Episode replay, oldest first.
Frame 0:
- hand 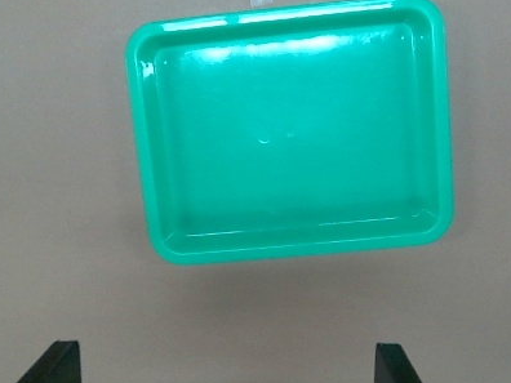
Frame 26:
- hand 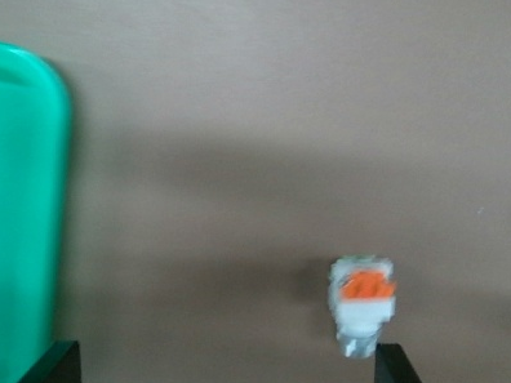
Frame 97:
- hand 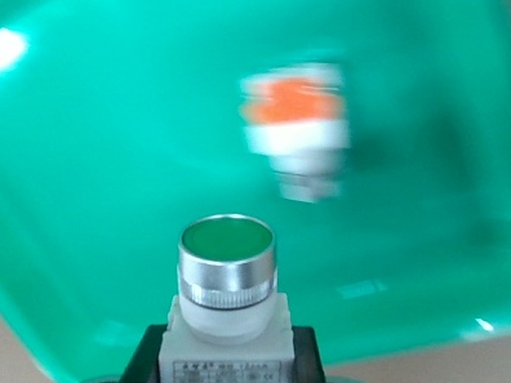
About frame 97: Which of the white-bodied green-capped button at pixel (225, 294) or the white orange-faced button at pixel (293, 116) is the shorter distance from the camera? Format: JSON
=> {"estimate": "white-bodied green-capped button"}
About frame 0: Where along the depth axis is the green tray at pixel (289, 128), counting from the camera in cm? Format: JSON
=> {"estimate_cm": 56.3}
